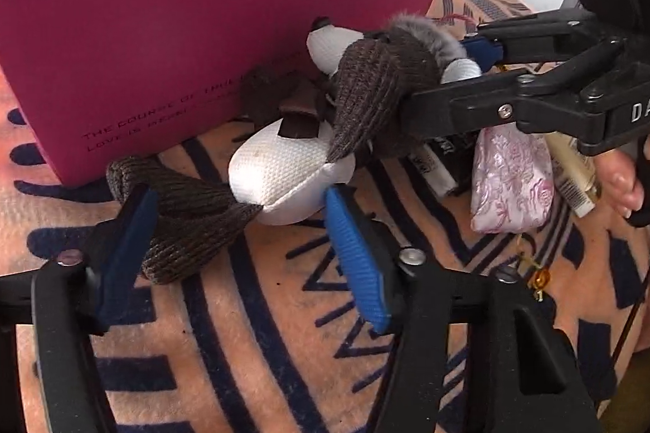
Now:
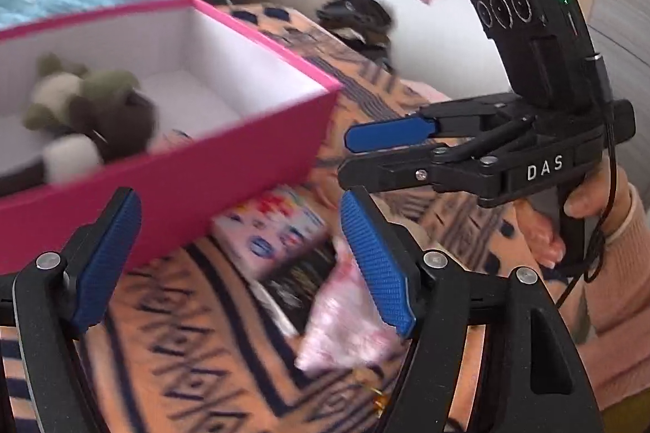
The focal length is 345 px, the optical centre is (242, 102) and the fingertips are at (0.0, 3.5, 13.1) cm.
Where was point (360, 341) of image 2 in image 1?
[529, 195]
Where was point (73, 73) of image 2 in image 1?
out of view
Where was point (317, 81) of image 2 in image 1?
out of view
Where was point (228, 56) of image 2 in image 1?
out of view
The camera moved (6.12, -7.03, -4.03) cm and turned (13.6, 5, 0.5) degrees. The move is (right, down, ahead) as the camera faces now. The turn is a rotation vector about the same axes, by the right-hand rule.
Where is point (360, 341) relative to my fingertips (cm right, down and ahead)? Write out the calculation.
Match in image 1: (529, 195)
Lens distortion: too large to triangulate
Depth ~ 16.0 cm
Right of the camera ~ 7.0 cm
Down from the camera ~ 14.2 cm
Offset = (right, down, depth) - fingertips = (7.0, 14.2, 16.0) - (0.0, 3.5, 13.1) = (7.0, 10.7, 2.9) cm
Is that point where the fingertips would close? no
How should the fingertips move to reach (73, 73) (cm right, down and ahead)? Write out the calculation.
Match in image 1: out of view, so can't triangulate
Depth ~ 32.3 cm
Right of the camera ~ -17.3 cm
Down from the camera ~ -3.0 cm
Offset = (right, down, depth) - fingertips = (-17.3, -3.0, 32.3) - (0.0, 3.5, 13.1) = (-17.3, -6.5, 19.2) cm
Is that point where the fingertips would close? no
